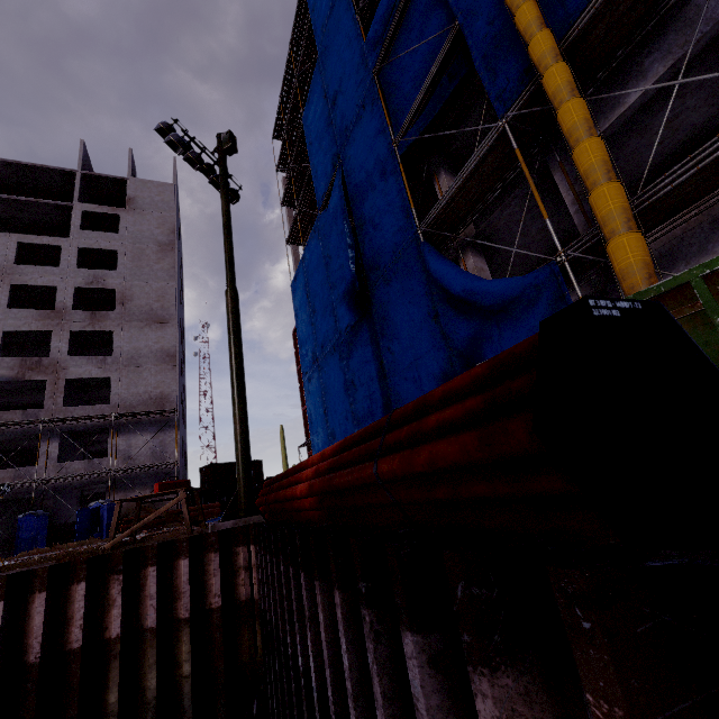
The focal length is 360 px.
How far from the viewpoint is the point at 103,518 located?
22.2 meters

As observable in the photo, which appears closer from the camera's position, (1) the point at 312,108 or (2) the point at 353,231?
(2) the point at 353,231

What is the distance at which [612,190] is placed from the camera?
18.0 feet

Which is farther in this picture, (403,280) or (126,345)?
(126,345)

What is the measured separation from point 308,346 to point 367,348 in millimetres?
9254

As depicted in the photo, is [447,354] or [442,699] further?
[447,354]

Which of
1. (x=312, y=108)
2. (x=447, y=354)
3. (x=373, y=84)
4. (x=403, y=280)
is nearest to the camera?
(x=447, y=354)

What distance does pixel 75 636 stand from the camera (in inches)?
217

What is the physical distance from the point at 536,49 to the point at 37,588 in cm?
1288

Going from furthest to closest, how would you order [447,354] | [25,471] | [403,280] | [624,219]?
[25,471] > [403,280] > [447,354] > [624,219]

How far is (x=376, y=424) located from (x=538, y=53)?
850 cm

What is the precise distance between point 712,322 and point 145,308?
35.6 metres

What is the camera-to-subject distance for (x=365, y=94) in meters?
15.4

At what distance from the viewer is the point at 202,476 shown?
37.4 m

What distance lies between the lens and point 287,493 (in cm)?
438

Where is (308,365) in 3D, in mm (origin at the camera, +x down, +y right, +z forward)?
(420, -3477, 24453)

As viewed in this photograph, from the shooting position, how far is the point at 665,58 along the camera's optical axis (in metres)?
7.30

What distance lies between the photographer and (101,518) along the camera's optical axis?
23172mm

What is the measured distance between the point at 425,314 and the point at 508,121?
5496 mm

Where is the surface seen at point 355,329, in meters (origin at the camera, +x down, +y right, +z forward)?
(-1.41, -0.19, 17.08)

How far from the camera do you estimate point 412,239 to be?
12430 mm

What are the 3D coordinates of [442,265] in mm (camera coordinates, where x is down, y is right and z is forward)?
(-2705, 2381, 10367)

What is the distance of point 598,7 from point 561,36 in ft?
2.17
